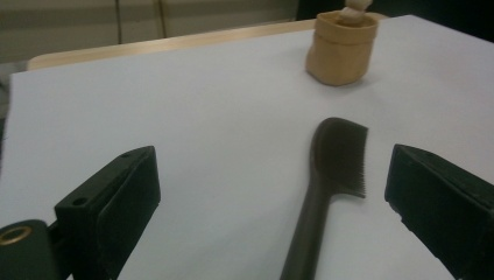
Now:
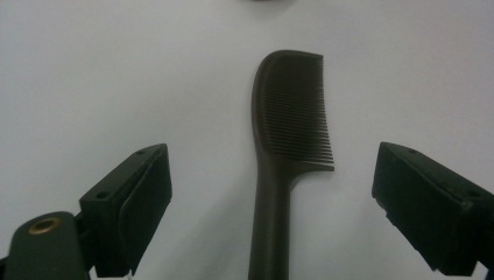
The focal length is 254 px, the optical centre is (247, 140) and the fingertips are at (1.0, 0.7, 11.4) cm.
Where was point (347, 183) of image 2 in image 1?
[374, 211]
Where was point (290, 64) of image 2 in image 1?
[343, 127]
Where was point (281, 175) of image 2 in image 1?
[325, 189]
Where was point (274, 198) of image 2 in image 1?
[317, 203]
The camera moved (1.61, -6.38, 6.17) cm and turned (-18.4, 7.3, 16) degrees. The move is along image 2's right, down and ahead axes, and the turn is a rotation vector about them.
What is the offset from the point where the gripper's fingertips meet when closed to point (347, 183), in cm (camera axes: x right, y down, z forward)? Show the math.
In image 1: (374, 211)
Lens distortion: small
Corrected for the turn = (374, 211) rotated by (18.4, -7.3, -16) degrees = (337, 96)
Disparity in y = 96 − 183 = -87 px
Pixels from centre = 96 − 140 = -44 px
Depth = (focal length × move down − pixels from centre × move ahead) / disparity = (254 × (-6.38) − (-44) × 6.17) / (-87) = (-1620.52 − (-271.48)) / (-87) = -1349.04 / (-87) = 15.5 cm
Right of the camera = (x − centre x) × depth / focal length = (347 − 247) × 15.5 / 254 = 6.1 cm
Down from the camera = (y − centre y) × depth / focal length = (183 − 140) × 15.5 / 254 = 2.6 cm
From the fingertips = (right, down, depth) − fingertips = (6.1, 2.6, 15.5) − (1.0, 0.7, 11.4) = (5.1, 1.9, 4.1) cm
Is that point where the fingertips would close? no
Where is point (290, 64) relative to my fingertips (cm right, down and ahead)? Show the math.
In image 1: (343, 127)
Lens distortion: small
Corrected for the turn = (343, 127) rotated by (18.4, -7.3, -16) degrees = (295, 20)
Disparity in y = 20 − 64 = -44 px
Pixels from centre = 20 − 140 = -120 px
Depth = (focal length × move down − pixels from centre × move ahead) / disparity = (254 × (-6.38) − (-120) × 6.17) / (-44) = (-1620.52 − (-740.4)) / (-44) = -880.12 / (-44) = 20.0 cm
Right of the camera = (x − centre x) × depth / focal length = (290 − 247) × 20.0 / 254 = 3.4 cm
Down from the camera = (y − centre y) × depth / focal length = (64 − 140) × 20.0 / 254 = -6.0 cm
From the fingertips = (right, down, depth) − fingertips = (3.4, -6.0, 20.0) − (1.0, 0.7, 11.4) = (2.4, -6.7, 8.6) cm
Is that point where the fingertips would close? no
